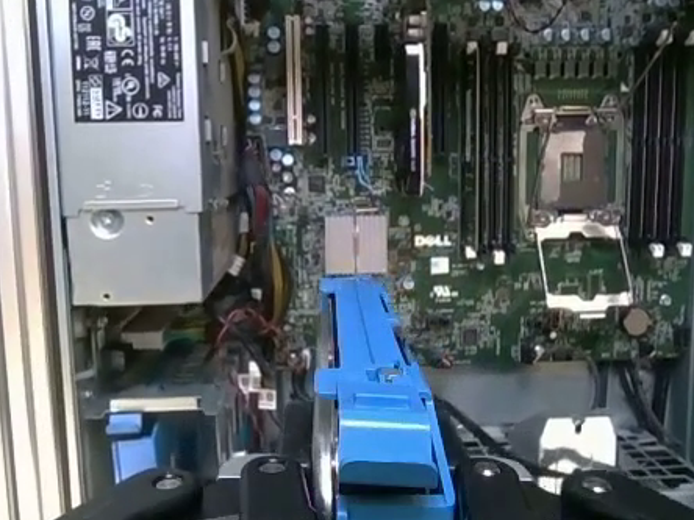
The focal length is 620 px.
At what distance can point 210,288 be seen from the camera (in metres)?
0.313

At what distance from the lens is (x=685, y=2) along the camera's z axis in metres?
0.432

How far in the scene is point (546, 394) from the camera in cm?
47.8

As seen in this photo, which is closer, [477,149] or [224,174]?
[224,174]

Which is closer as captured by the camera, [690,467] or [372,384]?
[372,384]

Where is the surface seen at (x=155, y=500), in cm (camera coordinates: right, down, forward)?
(-3.2, 4.0, 10.2)

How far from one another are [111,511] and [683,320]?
1.533 feet

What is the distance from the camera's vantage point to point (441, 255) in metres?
0.443

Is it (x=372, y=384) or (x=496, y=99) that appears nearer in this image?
(x=372, y=384)

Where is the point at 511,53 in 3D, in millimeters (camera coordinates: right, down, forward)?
(111, -139, 417)

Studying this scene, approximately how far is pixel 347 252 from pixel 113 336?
16.7cm

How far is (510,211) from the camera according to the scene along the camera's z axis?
17.27 inches

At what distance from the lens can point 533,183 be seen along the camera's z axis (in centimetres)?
43.9

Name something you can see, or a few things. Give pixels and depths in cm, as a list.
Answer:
- blue bracket (382, 441): 11.2 cm
- motherboard (477, 144): 42.9 cm

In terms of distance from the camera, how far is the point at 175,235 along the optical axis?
0.939 feet

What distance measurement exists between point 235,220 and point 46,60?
156 mm

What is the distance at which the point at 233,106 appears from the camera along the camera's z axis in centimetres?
40.7

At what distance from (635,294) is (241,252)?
0.287m
